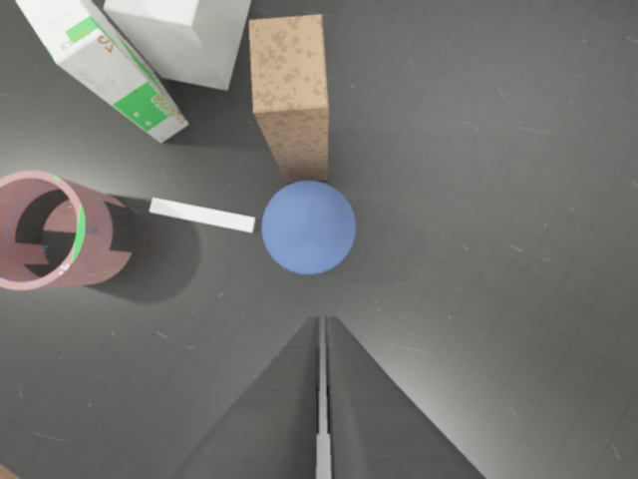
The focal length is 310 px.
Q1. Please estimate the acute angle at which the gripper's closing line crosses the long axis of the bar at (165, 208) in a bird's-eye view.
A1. 12 degrees.

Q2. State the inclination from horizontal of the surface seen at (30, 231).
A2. 89 degrees.

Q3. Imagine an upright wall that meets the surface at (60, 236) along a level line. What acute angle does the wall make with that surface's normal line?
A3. 0 degrees.

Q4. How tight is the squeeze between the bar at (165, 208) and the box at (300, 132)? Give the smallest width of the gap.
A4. 3.4 cm.

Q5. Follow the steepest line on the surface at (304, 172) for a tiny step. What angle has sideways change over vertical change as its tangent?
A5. 0 degrees.

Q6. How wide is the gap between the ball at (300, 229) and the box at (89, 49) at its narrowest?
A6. 9.3 cm.

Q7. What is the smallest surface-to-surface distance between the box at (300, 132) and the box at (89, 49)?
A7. 7.0 cm.

